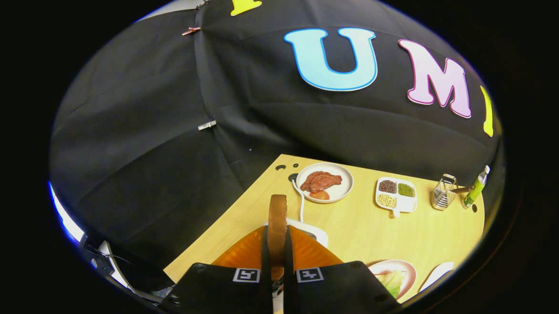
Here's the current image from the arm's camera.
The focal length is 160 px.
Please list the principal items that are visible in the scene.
Plates of food, divided dish, grater, green bottle, colourful letters, dark cloth
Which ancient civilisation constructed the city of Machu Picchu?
Machu Picchu was constructed by the Inca civilisation.
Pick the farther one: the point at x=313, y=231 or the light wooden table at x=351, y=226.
The light wooden table
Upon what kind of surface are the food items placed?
A light wooden table
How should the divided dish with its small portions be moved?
Keep it level to avoid spilling
